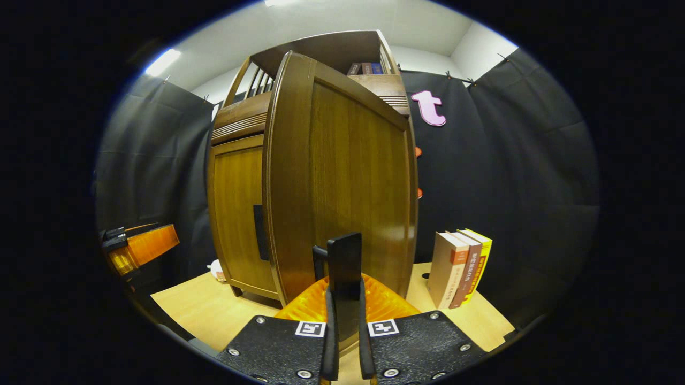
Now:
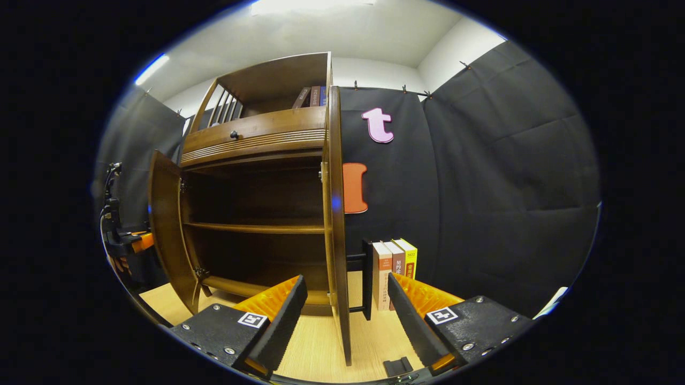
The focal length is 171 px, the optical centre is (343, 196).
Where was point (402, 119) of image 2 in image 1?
[452, 104]
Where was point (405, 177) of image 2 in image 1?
[463, 165]
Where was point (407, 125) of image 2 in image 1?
[458, 110]
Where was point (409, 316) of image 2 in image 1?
on the gripper
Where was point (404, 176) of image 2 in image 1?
[461, 163]
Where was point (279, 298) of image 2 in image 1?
on the gripper
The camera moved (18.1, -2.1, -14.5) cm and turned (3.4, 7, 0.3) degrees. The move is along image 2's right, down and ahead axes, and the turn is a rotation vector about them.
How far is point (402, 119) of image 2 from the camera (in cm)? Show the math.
Same point in image 1: (452, 104)
Lens distortion: too large to triangulate
Depth ≈ 102.7 cm
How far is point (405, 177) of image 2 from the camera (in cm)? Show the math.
Same point in image 1: (463, 165)
Lens distortion: too large to triangulate
Depth ≈ 100.6 cm
